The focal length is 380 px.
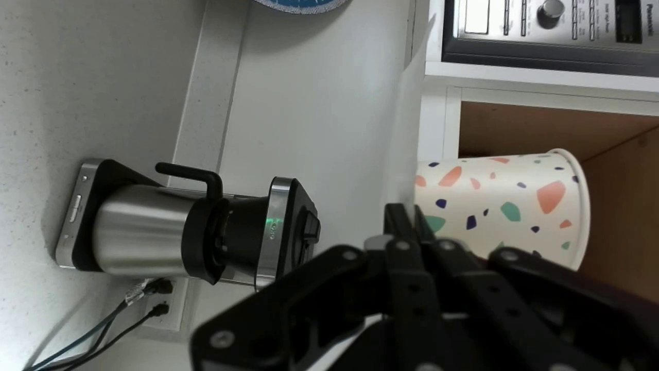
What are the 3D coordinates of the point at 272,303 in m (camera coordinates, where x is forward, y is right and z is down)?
(0.097, -0.015, 0.030)

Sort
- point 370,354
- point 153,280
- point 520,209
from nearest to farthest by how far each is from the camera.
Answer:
point 370,354
point 520,209
point 153,280

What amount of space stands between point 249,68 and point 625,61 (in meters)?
0.713

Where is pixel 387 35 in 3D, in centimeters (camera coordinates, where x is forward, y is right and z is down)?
(89.2, 13.0, -35.7)

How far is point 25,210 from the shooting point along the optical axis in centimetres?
49.2

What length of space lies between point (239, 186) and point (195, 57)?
13.00 inches

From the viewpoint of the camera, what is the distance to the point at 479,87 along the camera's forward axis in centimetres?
47.1

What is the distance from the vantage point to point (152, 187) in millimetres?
630

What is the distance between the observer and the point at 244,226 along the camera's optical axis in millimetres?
553

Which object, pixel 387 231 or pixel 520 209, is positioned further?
pixel 520 209

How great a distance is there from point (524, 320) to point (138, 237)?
583 millimetres

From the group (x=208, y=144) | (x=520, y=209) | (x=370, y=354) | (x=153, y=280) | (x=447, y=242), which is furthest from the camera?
(x=208, y=144)

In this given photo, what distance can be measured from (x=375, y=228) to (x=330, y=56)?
1.363 ft

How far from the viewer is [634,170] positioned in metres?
0.507

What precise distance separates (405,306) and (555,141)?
56.8 cm

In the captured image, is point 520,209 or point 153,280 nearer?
point 520,209

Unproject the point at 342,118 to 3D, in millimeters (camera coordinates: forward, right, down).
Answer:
(855, 23, -155)

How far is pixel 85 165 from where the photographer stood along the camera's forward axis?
0.569 m

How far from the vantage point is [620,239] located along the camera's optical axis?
0.523 m

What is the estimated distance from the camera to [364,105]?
858 mm

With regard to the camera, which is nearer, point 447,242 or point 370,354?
point 370,354

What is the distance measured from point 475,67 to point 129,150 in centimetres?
59.6

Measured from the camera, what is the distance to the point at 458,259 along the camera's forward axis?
119 millimetres
